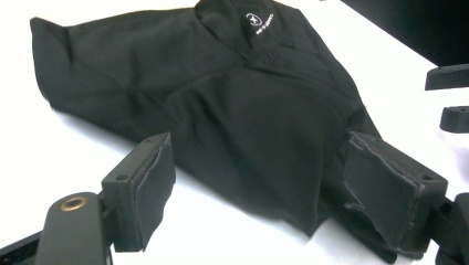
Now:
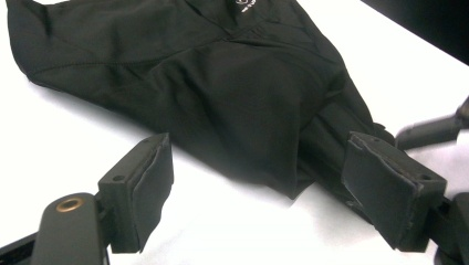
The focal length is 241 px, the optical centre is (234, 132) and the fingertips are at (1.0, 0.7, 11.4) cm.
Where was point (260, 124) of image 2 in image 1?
[279, 159]
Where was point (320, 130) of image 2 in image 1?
[339, 169]
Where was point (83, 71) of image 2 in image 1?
[105, 99]
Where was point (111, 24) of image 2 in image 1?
[130, 48]
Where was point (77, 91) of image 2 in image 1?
[100, 120]
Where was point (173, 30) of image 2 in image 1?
[190, 54]
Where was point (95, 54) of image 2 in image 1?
[116, 81]
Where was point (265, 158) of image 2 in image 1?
[283, 193]
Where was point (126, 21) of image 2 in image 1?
[145, 44]
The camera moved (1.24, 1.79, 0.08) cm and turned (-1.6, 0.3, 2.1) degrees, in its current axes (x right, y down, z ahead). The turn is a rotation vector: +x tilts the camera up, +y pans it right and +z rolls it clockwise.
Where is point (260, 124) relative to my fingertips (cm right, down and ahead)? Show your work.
Same point in image 1: (279, 159)
Lens distortion: small
Corrected for the turn = (279, 159) rotated by (1.6, -0.3, -2.1) degrees = (278, 151)
Parallax in y = 151 − 124 = 27 px
Pixels from centre = 151 − 132 = 19 px
Depth = (focal length × move down − pixels from centre × move ahead) ÷ parallax = (241 × 1.79 − 19 × 0.08) ÷ 27 = (431.39 − 1.52) ÷ 27 = 429.87 ÷ 27 = 15.9 cm
Right of the camera = (x − centre x) × depth ÷ focal length = (260 − 234) × 15.9 ÷ 241 = 1.7 cm
Down from the camera = (y − centre y) × depth ÷ focal length = (124 − 132) × 15.9 ÷ 241 = -0.5 cm
Offset = (right, down, depth) − fingertips = (1.7, -0.5, 15.9) − (1.0, 0.7, 11.4) = (0.7, -1.2, 4.5) cm
Between the fingers? no
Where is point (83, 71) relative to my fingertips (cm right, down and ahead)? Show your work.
Same point in image 1: (105, 99)
Lens distortion: small
Corrected for the turn = (105, 99) rotated by (1.6, -0.3, -2.1) degrees = (102, 97)
Parallax in y = 97 − 71 = 26 px
Pixels from centre = 97 − 132 = -35 px
Depth = (focal length × move down − pixels from centre × move ahead) ÷ parallax = (241 × 1.79 − (-35) × 0.08) ÷ 26 = (431.39 − (-2.8)) ÷ 26 = 434.19 ÷ 26 = 16.7 cm
Right of the camera ≈ -10.6 cm
Down from the camera ≈ -4.3 cm
Offset = (right, down, depth) − fingertips = (-10.6, -4.3, 16.7) − (1.0, 0.7, 11.4) = (-11.6, -5.0, 5.3) cm
Between the fingers? no
